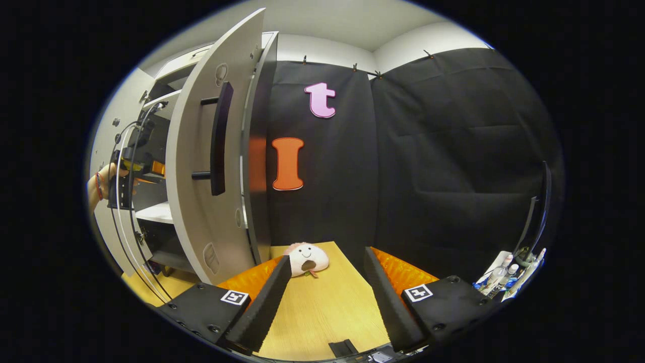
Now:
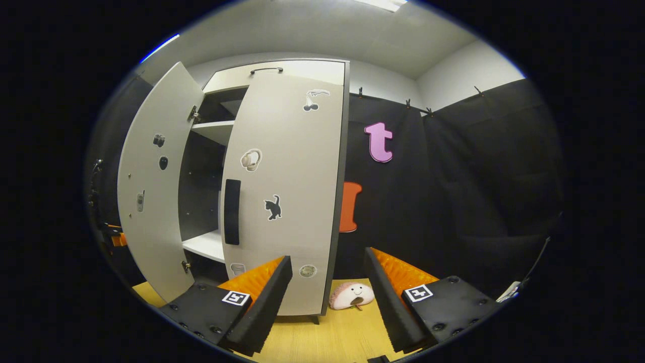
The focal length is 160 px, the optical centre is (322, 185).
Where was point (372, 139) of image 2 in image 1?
[312, 97]
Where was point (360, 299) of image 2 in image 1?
[311, 263]
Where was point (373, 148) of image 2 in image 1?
[314, 106]
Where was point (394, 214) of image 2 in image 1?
[341, 170]
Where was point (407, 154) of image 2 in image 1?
[352, 110]
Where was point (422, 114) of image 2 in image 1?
[370, 76]
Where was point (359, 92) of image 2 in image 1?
[303, 59]
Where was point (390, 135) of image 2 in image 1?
[332, 93]
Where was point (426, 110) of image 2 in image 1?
[375, 72]
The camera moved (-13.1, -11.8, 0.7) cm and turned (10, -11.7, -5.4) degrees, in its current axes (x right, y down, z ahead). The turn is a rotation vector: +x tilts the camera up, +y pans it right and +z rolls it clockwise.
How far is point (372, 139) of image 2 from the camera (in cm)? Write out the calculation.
Match in image 1: (312, 97)
Lens distortion: too large to triangulate
Depth by eye ≈ 88.9 cm
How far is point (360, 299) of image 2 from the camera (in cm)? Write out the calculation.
Match in image 1: (311, 263)
Lens distortion: too large to triangulate
Depth by eye ≈ 52.9 cm
